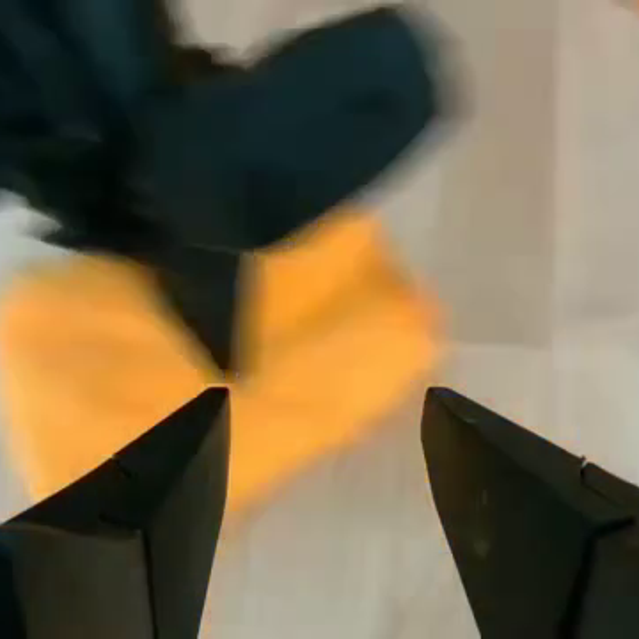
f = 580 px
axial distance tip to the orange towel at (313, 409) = 8.6 cm
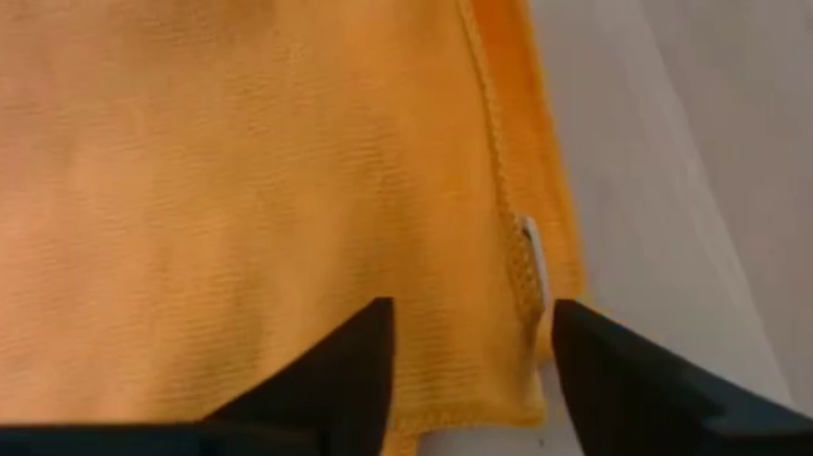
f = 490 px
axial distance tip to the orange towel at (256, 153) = 4.7 cm
